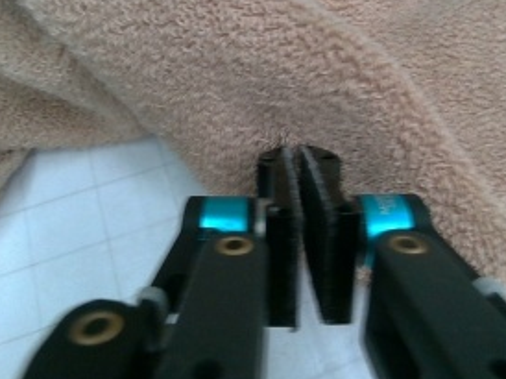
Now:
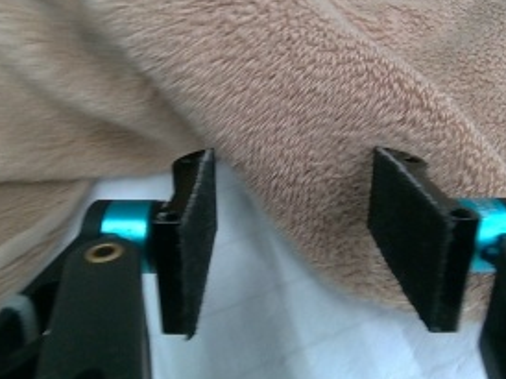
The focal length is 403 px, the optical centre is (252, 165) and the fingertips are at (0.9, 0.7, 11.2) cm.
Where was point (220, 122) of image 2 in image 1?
[140, 92]
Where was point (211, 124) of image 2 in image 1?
[131, 94]
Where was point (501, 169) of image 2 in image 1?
[442, 145]
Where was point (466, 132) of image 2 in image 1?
[407, 104]
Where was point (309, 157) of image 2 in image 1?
[236, 122]
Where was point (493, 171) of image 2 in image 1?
[432, 146]
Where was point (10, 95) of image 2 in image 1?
out of view
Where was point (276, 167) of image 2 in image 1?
[206, 133]
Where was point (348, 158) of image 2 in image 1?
[275, 125]
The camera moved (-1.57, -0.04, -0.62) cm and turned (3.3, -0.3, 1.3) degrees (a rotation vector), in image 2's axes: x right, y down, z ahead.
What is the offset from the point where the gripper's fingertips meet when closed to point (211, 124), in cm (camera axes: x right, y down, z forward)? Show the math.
In image 1: (131, 94)
Lens distortion: small
Without the rotation = (131, 94) rotated by (-3.3, 0.3, -1.3) degrees = (133, 121)
Shift in x = 133 - 211 = -78 px
Pixels from centre = 133 - 252 = -119 px
Depth = (focal length * move right - pixels from centre * move ahead) / shift = (403 * (-1.57) - (-119) * (-0.62)) / (-78) = (-632.71 - 73.78) / (-78) = -706.49 / (-78) = 9.1 cm
Right of the camera = (x - centre x) * depth / focal length = (211 - 252) * 9.1 / 403 = -0.9 cm
Down from the camera = (y - centre y) * depth / focal length = (124 - 165) * 9.1 / 403 = -0.9 cm
Offset = (right, down, depth) - fingertips = (-0.9, -0.9, 9.1) - (0.9, 0.7, 11.2) = (-1.8, -1.6, -2.1) cm
Between the fingers? no
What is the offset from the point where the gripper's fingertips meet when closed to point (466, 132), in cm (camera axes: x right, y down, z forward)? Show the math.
In image 1: (407, 104)
Lens distortion: small
Without the rotation = (407, 104) rotated by (-3.3, 0.3, -1.3) degrees = (407, 124)
Shift in x = 407 - 466 = -59 px
Pixels from centre = 407 - 252 = 155 px
Depth = (focal length * move right - pixels from centre * move ahead) / shift = (403 * (-1.57) - 155 * (-0.62)) / (-59) = (-632.71 - (-96.1)) / (-59) = -536.61 / (-59) = 9.1 cm
Right of the camera = (x - centre x) * depth / focal length = (466 - 252) * 9.1 / 403 = 4.8 cm
Down from the camera = (y - centre y) * depth / focal length = (132 - 165) * 9.1 / 403 = -0.7 cm
Offset = (right, down, depth) - fingertips = (4.8, -0.7, 9.1) - (0.9, 0.7, 11.2) = (3.9, -1.4, -2.1) cm
Between the fingers? no
